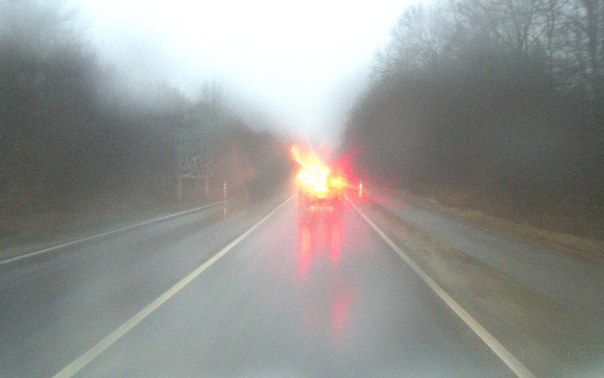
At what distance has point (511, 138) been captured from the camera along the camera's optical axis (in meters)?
30.8

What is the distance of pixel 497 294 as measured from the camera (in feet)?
26.2

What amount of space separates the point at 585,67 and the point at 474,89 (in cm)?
1164

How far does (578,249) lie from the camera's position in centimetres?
1244

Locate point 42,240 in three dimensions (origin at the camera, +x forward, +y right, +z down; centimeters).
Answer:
(1505, -603, 114)

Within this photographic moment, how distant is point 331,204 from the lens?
22892 mm

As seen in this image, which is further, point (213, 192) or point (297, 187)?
point (213, 192)

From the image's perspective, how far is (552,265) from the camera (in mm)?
10266

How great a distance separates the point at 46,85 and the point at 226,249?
24.8m

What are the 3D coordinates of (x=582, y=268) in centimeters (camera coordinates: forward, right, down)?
(1011, 459, 125)

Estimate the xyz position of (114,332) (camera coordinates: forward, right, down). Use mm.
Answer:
(6000, -1743, 1268)

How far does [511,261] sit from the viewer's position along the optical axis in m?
10.8

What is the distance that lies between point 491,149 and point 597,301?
2941cm

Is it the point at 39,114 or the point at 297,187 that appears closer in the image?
the point at 297,187

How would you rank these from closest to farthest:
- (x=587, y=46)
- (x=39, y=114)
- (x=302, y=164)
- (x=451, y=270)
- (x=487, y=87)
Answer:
(x=451, y=270) → (x=587, y=46) → (x=302, y=164) → (x=39, y=114) → (x=487, y=87)

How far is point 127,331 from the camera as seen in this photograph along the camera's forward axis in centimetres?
618

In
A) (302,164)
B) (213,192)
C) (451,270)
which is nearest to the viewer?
(451,270)

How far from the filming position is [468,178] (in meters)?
39.2

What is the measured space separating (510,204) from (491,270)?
23.6 metres

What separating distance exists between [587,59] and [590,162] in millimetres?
4114

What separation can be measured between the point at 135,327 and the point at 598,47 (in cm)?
1801

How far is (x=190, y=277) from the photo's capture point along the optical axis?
9181 mm

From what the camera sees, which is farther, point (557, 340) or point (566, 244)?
point (566, 244)
